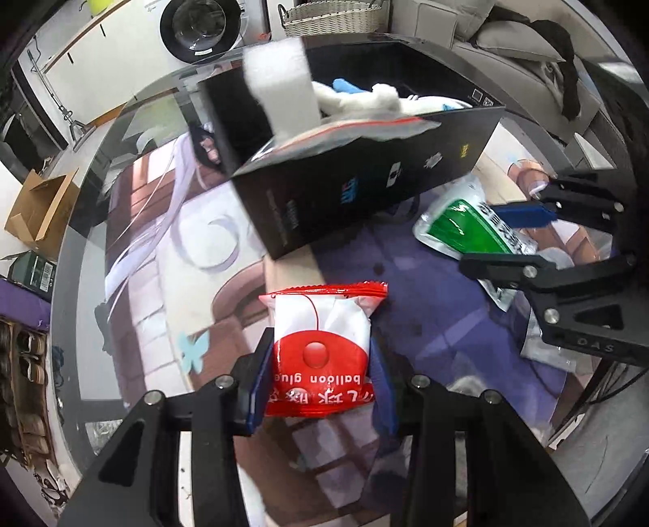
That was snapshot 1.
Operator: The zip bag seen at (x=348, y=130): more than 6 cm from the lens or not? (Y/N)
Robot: Y
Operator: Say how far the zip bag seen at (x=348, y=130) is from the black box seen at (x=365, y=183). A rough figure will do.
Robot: about 4 cm
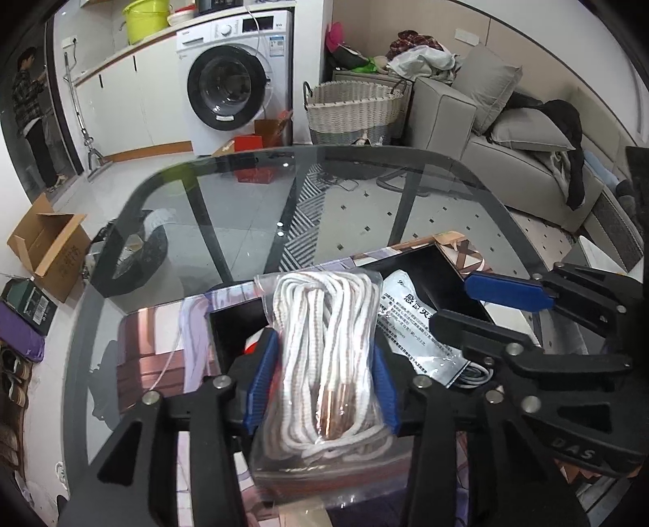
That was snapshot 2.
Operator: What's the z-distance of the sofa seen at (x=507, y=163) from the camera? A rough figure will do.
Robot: about 88 cm
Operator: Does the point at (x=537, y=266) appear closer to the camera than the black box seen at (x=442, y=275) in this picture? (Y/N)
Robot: N
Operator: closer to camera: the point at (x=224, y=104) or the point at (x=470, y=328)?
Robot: the point at (x=470, y=328)
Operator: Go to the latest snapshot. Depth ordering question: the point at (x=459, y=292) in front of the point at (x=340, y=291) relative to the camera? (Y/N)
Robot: N
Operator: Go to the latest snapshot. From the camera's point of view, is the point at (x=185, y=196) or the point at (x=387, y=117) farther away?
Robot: the point at (x=387, y=117)
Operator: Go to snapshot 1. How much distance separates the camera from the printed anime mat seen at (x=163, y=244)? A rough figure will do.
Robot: about 15 cm
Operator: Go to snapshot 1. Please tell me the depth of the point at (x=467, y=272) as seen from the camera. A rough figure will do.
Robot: about 13 cm
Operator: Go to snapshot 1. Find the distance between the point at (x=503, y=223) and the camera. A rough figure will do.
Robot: about 13 cm
